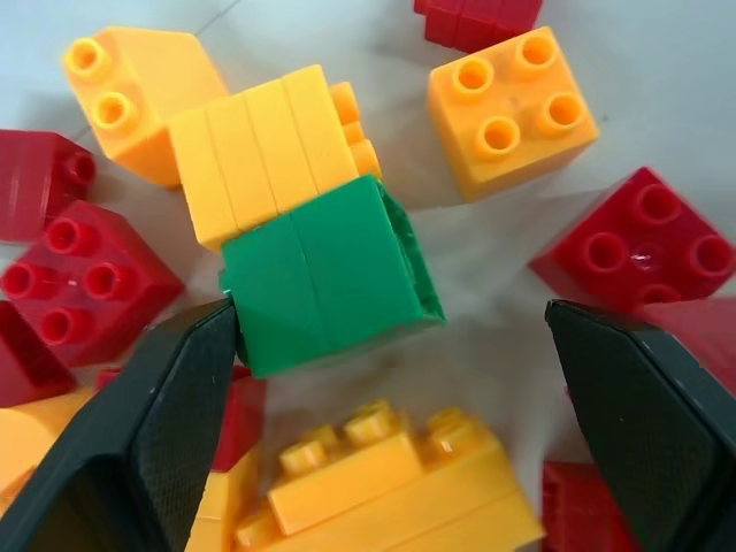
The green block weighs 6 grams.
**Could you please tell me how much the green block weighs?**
6 grams

**What is the depth value of the green block at (328, 275)? I need it in cm. A rough figure will do.**
9 centimeters

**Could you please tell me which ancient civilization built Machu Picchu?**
Machu Picchu was built by the Inca civilization.

**Let me know the depth of the point at (452, 208). I need it in cm. A rough figure will do.**
12 centimeters

**What depth would a depth sensor at the camera report for the point at (152, 116)? I need it in cm. A rough figure will do.**
10 centimeters

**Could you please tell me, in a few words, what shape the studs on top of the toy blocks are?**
Round, like short cylinders

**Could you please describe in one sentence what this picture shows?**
Two dark gripper fingers are positioned over a pale surface scattered with red, yellow and green toy building blocks.

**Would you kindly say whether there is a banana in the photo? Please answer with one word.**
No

